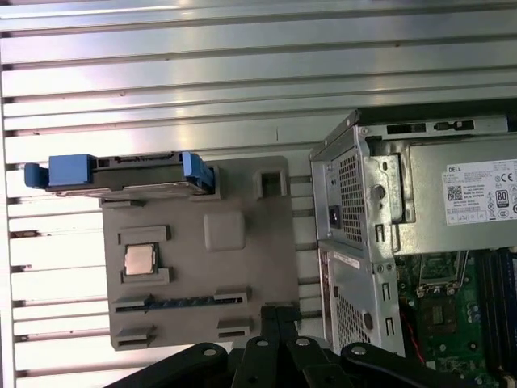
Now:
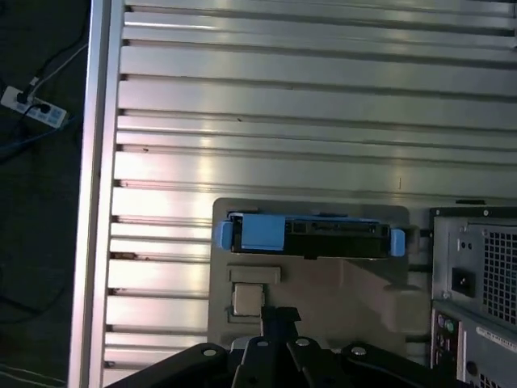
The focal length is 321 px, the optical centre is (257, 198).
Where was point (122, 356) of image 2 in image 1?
[34, 329]
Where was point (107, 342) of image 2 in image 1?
[15, 318]
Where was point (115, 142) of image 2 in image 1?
[4, 129]
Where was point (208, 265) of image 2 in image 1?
[101, 232]
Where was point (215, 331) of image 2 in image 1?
[113, 293]
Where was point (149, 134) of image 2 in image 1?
[35, 118]
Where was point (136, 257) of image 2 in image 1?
[37, 234]
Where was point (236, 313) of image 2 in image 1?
[128, 273]
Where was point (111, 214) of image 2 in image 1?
[7, 197]
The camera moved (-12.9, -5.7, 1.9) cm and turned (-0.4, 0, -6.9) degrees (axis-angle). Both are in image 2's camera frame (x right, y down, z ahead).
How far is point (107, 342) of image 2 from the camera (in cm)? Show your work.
Same point in image 1: (15, 318)
Lens distortion: small
Without the rotation = (15, 318) rotated by (0.4, 0, 6.9) degrees = (3, 286)
Shift in x = 3 − 107 = -104 px
Pixels from centre = 3 − 257 = -254 px
Depth = (focal length × move right − pixels from centre × move ahead) ÷ shift = (321 × (-12.9) − (-254) × 1.9) ÷ (-104) = (-4140.9 − (-482.6)) ÷ (-104) = -3658.3 ÷ (-104) = 35.2 cm
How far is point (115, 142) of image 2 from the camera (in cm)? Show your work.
Same point in image 1: (4, 129)
Lens distortion: small
Without the rotation = (4, 129) rotated by (0.4, 0, 6.9) degrees = (14, 97)
Shift in x = 14 − 115 = -101 px
Pixels from centre = 14 − 257 = -243 px
Depth = (focal length × move right − pixels from centre × move ahead) ÷ shift = (321 × (-12.9) − (-243) × 1.9) ÷ (-101) = (-4140.9 − (-461.7)) ÷ (-101) = -3679.2 ÷ (-101) = 36.4 cm
